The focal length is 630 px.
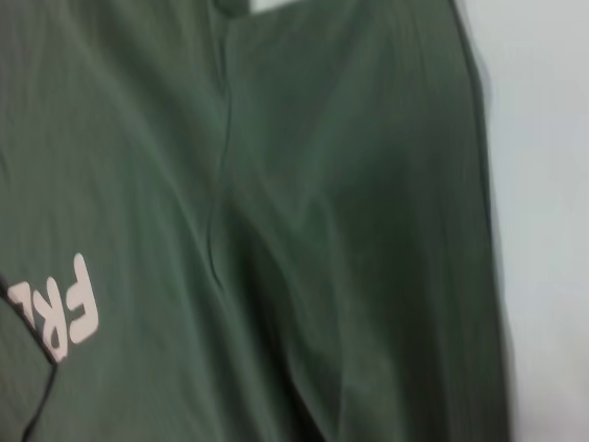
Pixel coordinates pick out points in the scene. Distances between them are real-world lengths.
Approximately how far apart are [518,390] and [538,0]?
0.12 m

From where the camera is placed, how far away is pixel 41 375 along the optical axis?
1.300ft

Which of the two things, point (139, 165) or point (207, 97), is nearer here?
point (207, 97)

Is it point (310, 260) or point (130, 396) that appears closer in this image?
point (310, 260)

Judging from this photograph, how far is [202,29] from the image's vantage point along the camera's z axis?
286 millimetres

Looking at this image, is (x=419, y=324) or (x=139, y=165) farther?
(x=139, y=165)

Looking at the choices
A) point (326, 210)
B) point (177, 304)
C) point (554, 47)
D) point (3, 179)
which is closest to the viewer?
point (554, 47)

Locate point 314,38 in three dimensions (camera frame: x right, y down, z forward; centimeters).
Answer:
(0.7, -6.6, 23.2)

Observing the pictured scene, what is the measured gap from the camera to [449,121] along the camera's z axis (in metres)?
0.20

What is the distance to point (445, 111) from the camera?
0.20m

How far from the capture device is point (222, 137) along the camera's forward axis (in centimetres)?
27.3

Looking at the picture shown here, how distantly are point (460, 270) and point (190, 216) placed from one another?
0.13 metres

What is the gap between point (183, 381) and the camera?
0.30 metres

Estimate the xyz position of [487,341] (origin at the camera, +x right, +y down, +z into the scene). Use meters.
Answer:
(0.059, 0.037, 0.196)

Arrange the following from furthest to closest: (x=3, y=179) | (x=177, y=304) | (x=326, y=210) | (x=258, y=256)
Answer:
(x=3, y=179) → (x=177, y=304) → (x=258, y=256) → (x=326, y=210)

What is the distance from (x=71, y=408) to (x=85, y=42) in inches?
8.31

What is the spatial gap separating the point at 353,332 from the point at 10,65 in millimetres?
332

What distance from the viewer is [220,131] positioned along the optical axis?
275 mm

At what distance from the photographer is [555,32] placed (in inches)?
7.21

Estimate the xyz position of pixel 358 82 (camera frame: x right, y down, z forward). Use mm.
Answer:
(22, -48, 220)

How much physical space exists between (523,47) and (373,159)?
56 millimetres

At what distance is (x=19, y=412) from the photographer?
0.42 m
